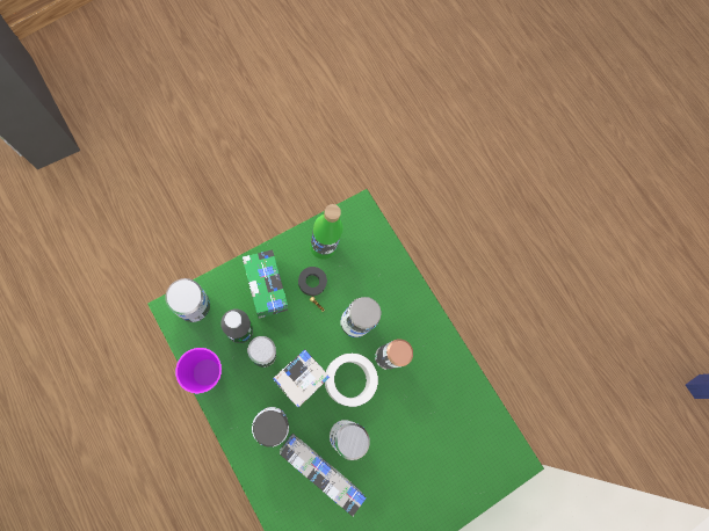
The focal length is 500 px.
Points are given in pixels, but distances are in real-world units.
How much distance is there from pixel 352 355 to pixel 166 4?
198.7 cm

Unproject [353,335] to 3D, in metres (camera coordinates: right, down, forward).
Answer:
(-0.003, 0.152, 1.087)

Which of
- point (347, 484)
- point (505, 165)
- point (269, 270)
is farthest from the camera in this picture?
point (505, 165)

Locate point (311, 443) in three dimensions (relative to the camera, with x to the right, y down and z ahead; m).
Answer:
(-0.090, 0.373, 1.049)

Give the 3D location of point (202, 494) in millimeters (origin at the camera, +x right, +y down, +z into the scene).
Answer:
(-539, 812, 1753)

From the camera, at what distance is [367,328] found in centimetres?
98.8

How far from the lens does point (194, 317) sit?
1019 mm

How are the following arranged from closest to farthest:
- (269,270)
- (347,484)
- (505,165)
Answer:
(347,484)
(269,270)
(505,165)

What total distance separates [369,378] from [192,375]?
1.219 ft

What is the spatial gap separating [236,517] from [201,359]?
990 millimetres

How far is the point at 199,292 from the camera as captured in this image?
3.229 feet

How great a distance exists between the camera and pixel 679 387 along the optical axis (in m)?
2.106

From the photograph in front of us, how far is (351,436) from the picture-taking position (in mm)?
947

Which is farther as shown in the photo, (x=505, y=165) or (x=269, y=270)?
(x=505, y=165)

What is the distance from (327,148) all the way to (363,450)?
1.483m

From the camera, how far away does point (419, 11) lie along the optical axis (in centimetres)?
239.8

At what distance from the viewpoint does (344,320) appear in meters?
1.055

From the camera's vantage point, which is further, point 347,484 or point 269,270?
point 269,270

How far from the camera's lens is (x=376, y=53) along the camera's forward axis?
230.6cm

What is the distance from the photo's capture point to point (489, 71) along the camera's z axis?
2.365 m

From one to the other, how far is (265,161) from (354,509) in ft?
4.962

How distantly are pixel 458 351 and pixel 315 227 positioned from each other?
1.422 feet
